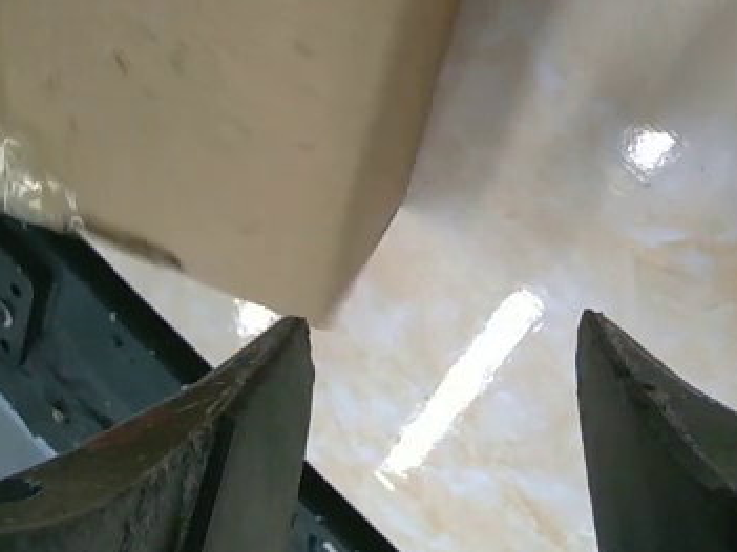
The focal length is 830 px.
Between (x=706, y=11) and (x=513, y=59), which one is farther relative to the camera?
(x=513, y=59)

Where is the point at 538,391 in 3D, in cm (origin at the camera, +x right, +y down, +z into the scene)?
(4.9, 3.3, 23.4)

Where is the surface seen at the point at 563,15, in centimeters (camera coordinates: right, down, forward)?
(4.4, -5.9, 18.0)

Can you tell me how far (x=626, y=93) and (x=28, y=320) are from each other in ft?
0.956

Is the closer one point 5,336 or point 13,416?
point 5,336

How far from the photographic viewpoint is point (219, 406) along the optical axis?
0.338 ft

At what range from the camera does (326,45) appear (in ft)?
0.500

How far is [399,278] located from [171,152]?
89mm

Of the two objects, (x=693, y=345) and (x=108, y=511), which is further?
(x=693, y=345)

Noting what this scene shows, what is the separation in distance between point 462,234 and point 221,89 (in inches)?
3.34

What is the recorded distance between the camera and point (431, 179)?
8.81 inches

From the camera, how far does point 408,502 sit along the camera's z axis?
29.1 cm

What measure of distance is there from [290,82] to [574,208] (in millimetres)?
80

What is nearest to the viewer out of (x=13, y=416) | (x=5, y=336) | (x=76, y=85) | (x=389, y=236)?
(x=76, y=85)

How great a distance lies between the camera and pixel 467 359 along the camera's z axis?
0.804 ft

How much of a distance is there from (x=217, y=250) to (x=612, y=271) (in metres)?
0.095

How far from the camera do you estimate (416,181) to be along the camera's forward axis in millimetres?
227

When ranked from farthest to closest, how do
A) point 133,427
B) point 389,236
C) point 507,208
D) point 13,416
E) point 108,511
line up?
point 13,416
point 389,236
point 507,208
point 133,427
point 108,511

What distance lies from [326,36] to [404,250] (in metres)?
0.099

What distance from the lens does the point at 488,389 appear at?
0.245 m

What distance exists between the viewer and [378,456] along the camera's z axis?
0.290 meters

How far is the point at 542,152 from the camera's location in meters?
0.199

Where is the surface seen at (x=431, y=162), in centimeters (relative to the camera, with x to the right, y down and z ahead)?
(1.7, -3.1, 22.1)
